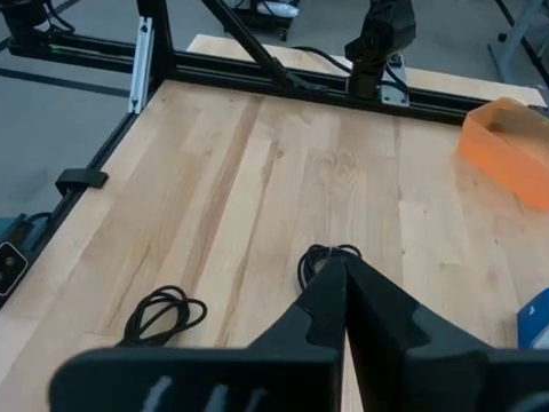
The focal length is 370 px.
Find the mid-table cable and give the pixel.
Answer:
(313,258)

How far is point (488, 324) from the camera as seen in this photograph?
15.64 inches

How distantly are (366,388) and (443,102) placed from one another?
27.22 inches

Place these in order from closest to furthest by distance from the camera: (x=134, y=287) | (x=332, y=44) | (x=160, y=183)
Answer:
(x=134, y=287), (x=160, y=183), (x=332, y=44)

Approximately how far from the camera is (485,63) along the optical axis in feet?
8.325

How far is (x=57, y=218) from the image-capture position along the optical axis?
0.473 metres

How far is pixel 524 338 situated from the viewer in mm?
373

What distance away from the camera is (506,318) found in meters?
0.402

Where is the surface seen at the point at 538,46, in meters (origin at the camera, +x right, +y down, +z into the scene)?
(2.114, -1.283, 2.770)

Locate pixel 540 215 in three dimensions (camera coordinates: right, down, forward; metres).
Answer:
(0.390, 0.014, 0.508)

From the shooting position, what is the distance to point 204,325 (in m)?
0.388

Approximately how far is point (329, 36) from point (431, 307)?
100.46 inches

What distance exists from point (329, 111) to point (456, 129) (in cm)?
22.8

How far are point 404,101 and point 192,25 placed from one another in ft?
7.525

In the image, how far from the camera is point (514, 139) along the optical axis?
59.6 cm

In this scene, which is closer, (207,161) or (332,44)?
(207,161)

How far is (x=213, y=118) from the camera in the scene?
61.6 centimetres

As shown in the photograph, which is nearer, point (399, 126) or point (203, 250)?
point (203, 250)
